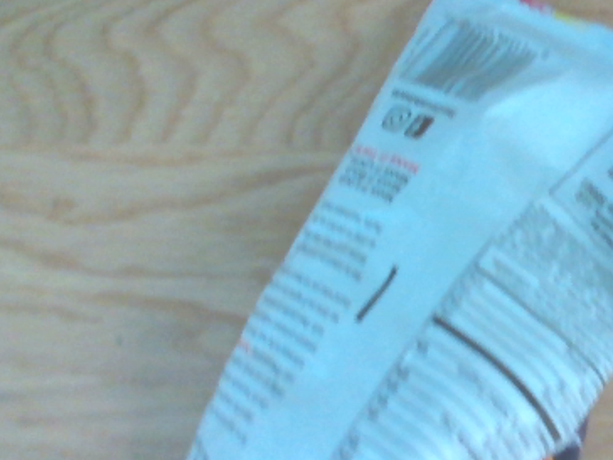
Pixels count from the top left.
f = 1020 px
Please tell me the depth of the surface at (442, 196) as seen from the camera.
a: 9.7 in
b: 15.3 in
c: 6.2 in
Answer:
a
Tell me the distance from the viewpoint to the surface at (561, 332).
a: 4.6 in
b: 8.8 in
Answer:
b
I want to know how far the surface at (490, 24) is from the camera.
a: 41.2 in
b: 21.2 in
c: 5.6 in
d: 10.9 in
Answer:
d
Depth estimate for the surface at (47, 16), please.
a: 12.5 in
b: 18.6 in
Answer:
a
Is the gap between the camera and the surface at (39, 390) smaller than 20 in?
a: Yes
b: No
Answer:
a
